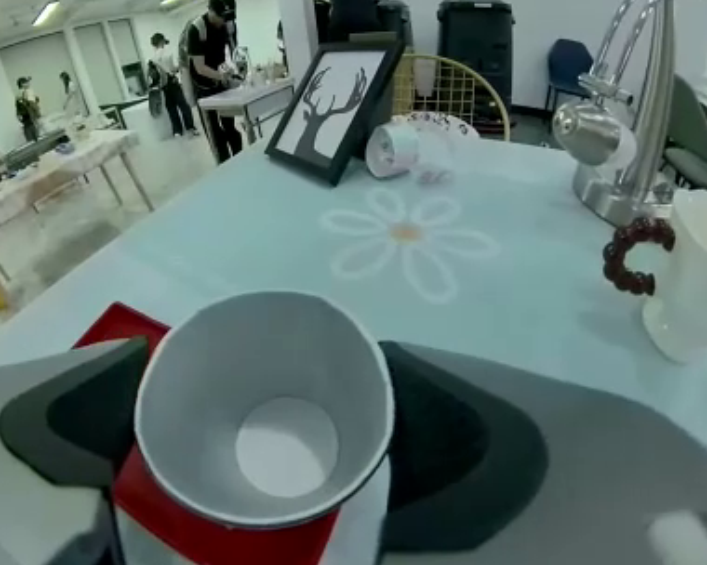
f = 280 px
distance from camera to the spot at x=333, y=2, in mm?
About 1427mm
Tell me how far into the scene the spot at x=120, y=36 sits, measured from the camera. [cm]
About 263.6cm
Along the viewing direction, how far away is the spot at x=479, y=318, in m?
About 0.205m
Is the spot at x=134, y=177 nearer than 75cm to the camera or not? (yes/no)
No
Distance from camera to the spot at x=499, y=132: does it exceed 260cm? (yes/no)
No
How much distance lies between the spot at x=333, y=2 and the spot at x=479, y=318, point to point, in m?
About 2.346m
